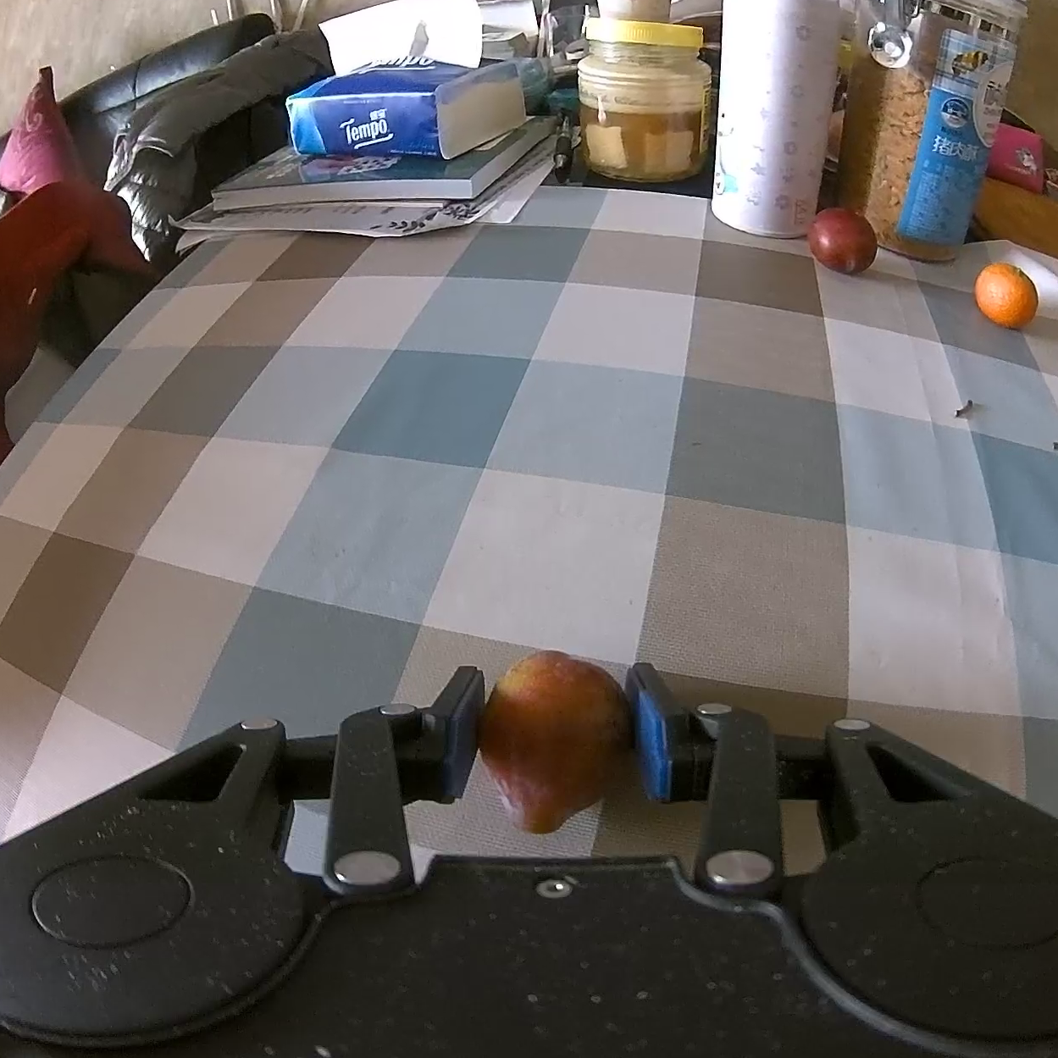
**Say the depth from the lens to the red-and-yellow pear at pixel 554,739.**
The depth is 12.8 centimetres.

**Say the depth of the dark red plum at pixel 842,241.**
The depth is 27.9 centimetres.

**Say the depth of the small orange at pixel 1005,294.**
The depth is 25.7 centimetres.

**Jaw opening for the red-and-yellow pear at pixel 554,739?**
Something like 3.5 centimetres.

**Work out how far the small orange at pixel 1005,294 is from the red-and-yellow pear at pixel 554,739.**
Close to 32.2 centimetres.

